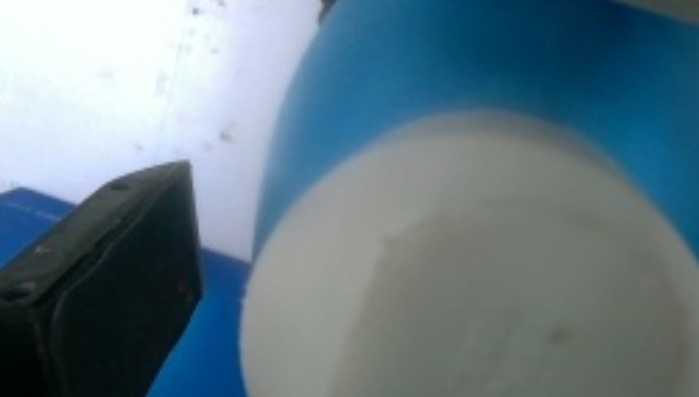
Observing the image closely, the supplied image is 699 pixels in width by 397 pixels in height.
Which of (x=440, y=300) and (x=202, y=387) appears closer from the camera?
(x=440, y=300)

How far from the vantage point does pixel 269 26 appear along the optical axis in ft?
1.159

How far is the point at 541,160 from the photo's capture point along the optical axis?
0.059m

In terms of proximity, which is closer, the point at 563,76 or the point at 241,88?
the point at 563,76

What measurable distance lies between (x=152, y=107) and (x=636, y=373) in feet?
1.196

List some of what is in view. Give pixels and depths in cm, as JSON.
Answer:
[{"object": "white cap", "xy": [465, 328], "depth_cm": 5.9}]

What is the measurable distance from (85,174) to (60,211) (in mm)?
27

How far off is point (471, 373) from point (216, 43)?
0.335m

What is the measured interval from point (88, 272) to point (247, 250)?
327mm

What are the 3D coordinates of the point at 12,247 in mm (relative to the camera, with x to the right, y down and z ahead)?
(-182, 26, 349)

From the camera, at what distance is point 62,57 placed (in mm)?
386

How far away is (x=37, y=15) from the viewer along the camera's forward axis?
381 mm

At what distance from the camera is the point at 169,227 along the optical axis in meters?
0.096

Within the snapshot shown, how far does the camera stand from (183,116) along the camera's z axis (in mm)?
381

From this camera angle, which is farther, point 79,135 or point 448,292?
point 79,135

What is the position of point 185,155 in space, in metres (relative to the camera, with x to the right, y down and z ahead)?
(-0.102, -0.028, 0.389)

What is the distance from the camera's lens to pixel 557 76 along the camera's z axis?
0.214 ft

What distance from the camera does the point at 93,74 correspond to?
385 millimetres
